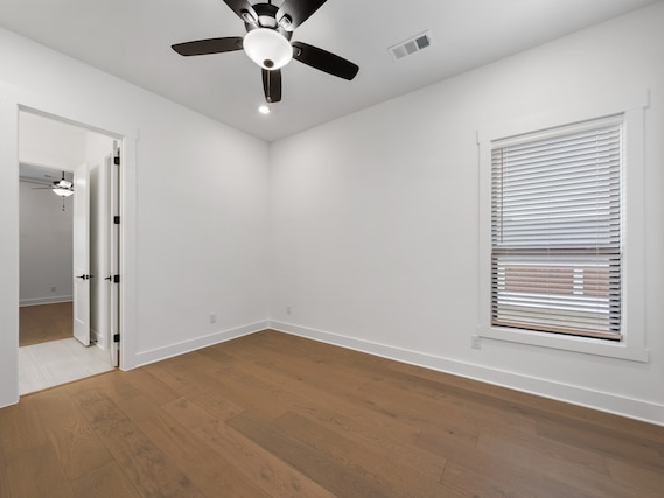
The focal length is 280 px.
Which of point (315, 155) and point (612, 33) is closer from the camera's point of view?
point (612, 33)

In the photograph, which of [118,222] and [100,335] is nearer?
[118,222]

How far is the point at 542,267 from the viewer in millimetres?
2416

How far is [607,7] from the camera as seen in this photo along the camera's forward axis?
78.8 inches

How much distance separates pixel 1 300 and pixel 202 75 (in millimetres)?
2557

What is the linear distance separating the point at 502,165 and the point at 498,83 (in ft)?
2.44

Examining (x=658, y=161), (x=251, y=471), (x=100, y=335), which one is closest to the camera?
(x=251, y=471)

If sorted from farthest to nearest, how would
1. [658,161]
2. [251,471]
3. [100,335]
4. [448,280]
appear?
[100,335] > [448,280] > [658,161] > [251,471]

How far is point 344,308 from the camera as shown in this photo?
3.62 m

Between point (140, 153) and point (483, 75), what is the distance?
11.7 ft

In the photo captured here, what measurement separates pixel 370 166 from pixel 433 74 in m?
1.10

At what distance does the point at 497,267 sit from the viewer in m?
2.61

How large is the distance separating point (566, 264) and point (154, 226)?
402cm

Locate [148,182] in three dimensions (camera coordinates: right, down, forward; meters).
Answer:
(-1.99, -0.72, 3.08)

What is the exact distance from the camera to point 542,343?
234 centimetres

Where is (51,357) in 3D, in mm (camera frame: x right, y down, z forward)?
(-3177, 1235, 3216)

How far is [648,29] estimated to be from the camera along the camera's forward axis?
78.7 inches

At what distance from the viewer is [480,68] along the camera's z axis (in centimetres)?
265

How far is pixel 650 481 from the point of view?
1.50 m

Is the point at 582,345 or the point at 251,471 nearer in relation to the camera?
the point at 251,471

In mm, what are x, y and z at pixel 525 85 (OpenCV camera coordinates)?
(1693, -1424, 2442)

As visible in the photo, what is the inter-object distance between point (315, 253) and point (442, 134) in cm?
211

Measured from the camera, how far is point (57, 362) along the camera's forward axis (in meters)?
3.09
